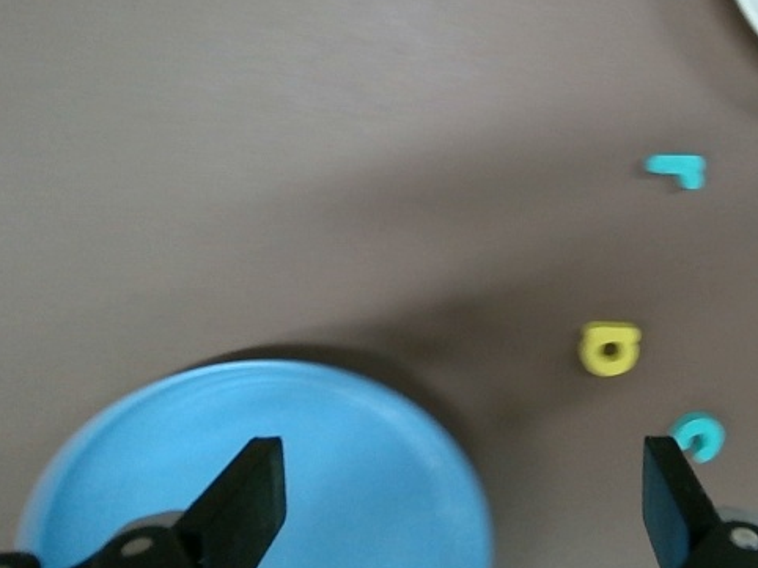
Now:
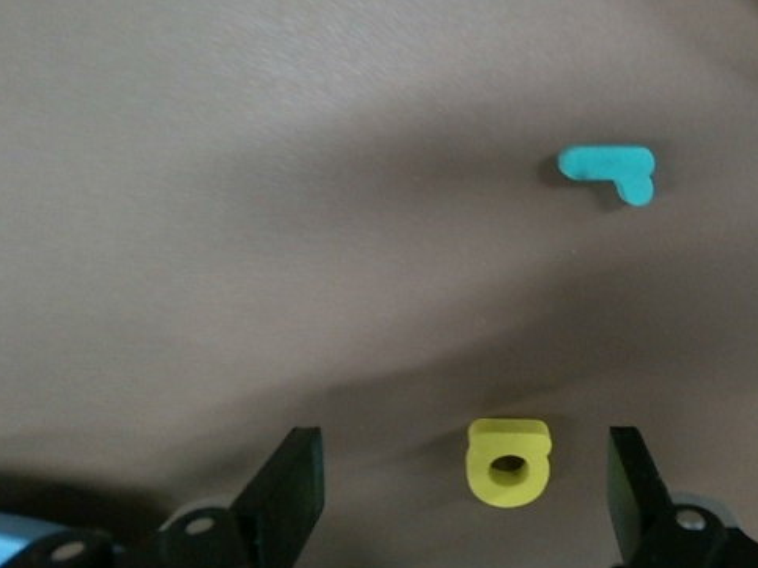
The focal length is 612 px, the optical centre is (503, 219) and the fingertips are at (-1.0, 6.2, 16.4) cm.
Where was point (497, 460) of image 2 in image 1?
[601, 345]
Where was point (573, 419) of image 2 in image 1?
[651, 323]
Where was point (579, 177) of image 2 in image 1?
[656, 172]
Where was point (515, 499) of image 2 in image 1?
[614, 370]
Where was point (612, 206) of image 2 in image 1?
[677, 189]
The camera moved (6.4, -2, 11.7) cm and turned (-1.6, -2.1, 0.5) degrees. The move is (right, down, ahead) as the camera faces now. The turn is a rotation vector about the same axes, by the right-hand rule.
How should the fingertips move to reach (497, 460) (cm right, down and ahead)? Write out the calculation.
Match in image 1: (601, 345)
Lens distortion: small
Without the rotation = (601, 345) rotated by (1.6, 2.1, -0.5) degrees = (625, 327)
Shift in y = 327 - 460 = -133 px
Pixels from centre = 327 - 219 = 108 px
Depth = (focal length * move down - pixels from centre * move ahead) / shift = (612 * (-2) - 108 * 11.7) / (-133) = (-1224 - 1263.6) / (-133) = -2487.6 / (-133) = 18.7 cm
Right of the camera = (x - centre x) * depth / focal length = (497 - 503) * 18.7 / 612 = -0.2 cm
Down from the camera = (y - centre y) * depth / focal length = (460 - 219) * 18.7 / 612 = 7.4 cm
Offset = (right, down, depth) - fingertips = (-0.2, 7.4, 18.7) - (-1.0, 6.2, 16.4) = (0.8, 1.2, 2.3) cm
If I closed now, would that point be between the fingertips? no
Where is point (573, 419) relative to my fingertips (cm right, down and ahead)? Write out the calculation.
Match in image 1: (651, 323)
Lens distortion: small
Without the rotation = (651, 323) rotated by (1.6, 2.1, -0.5) degrees = (675, 305)
Shift in y = 305 - 419 = -114 px
Pixels from centre = 305 - 219 = 86 px
Depth = (focal length * move down - pixels from centre * move ahead) / shift = (612 * (-2) - 86 * 11.7) / (-114) = (-1224 - 1006.2) / (-114) = -2230.2 / (-114) = 19.6 cm
Right of the camera = (x - centre x) * depth / focal length = (573 - 503) * 19.6 / 612 = 2.2 cm
Down from the camera = (y - centre y) * depth / focal length = (419 - 219) * 19.6 / 612 = 6.4 cm
Offset = (right, down, depth) - fingertips = (2.2, 6.4, 19.6) - (-1.0, 6.2, 16.4) = (3.2, 0.2, 3.2) cm
If I closed now, would that point be between the fingertips? no
